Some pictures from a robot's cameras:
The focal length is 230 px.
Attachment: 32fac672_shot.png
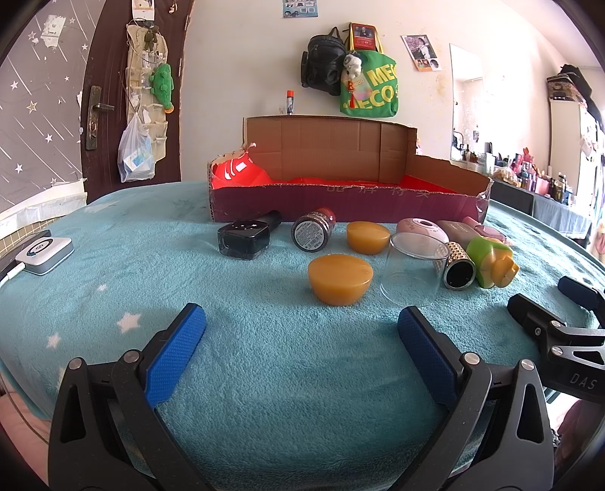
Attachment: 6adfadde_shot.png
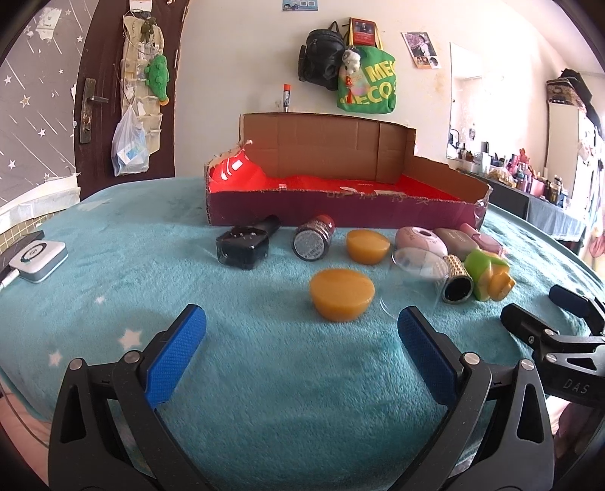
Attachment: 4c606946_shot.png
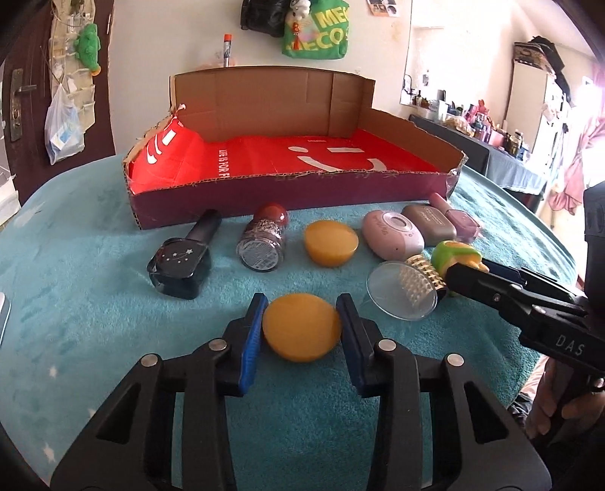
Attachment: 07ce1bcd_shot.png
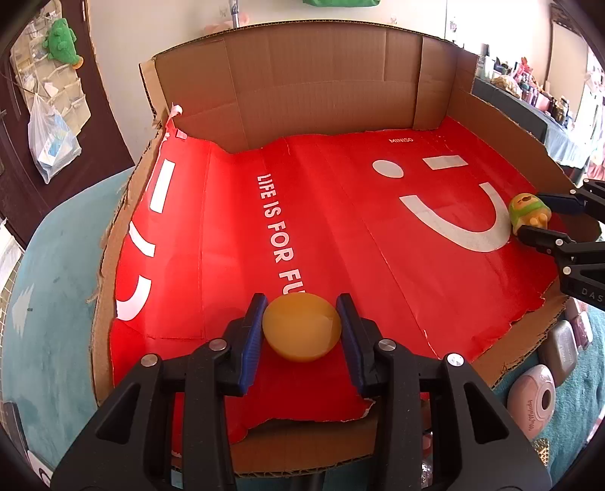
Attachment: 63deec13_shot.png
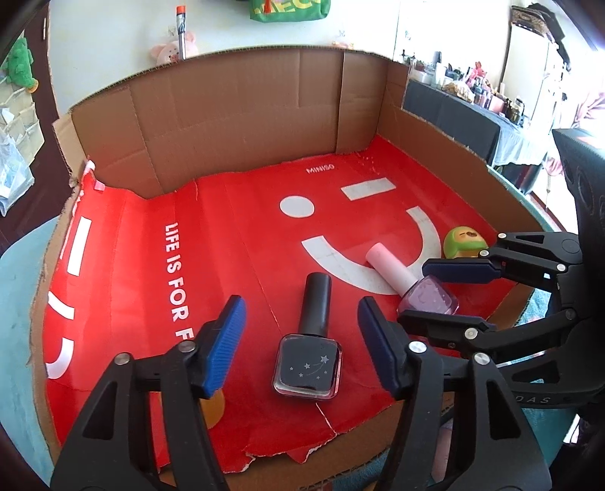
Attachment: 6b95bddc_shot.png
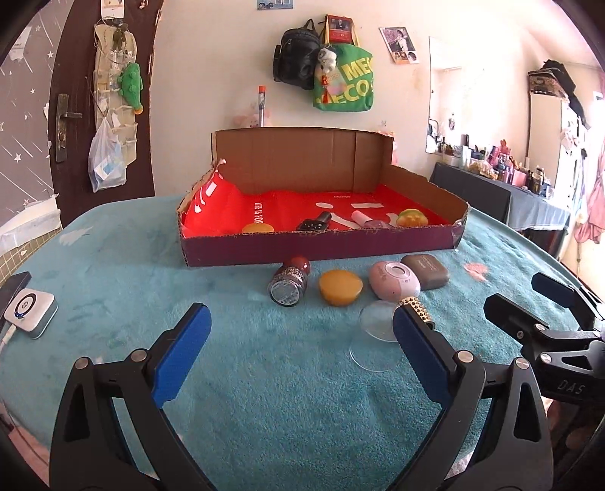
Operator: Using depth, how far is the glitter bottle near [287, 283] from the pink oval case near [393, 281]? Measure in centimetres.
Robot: Approx. 8.9 cm
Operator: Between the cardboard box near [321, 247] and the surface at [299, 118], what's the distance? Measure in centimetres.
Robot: Approx. 115.4 cm
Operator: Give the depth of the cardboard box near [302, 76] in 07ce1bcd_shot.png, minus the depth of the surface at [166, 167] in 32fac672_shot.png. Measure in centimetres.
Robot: -94.7 cm
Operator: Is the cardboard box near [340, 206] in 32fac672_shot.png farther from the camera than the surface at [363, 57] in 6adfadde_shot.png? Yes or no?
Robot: No
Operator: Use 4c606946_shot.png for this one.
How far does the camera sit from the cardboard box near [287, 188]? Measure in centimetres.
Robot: Approx. 18.3 cm
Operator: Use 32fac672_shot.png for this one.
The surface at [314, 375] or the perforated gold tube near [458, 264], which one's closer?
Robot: The surface at [314, 375]
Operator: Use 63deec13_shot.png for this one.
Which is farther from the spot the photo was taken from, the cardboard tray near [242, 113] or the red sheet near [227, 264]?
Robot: The cardboard tray
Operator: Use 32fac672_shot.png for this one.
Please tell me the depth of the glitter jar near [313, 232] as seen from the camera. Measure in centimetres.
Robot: Approx. 18.2 cm
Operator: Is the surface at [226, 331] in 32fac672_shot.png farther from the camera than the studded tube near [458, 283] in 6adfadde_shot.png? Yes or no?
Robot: No
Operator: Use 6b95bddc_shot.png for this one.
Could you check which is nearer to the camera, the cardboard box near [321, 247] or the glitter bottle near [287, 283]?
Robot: The glitter bottle
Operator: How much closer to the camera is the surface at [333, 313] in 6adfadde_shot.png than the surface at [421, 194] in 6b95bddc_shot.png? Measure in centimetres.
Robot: 23.7 cm
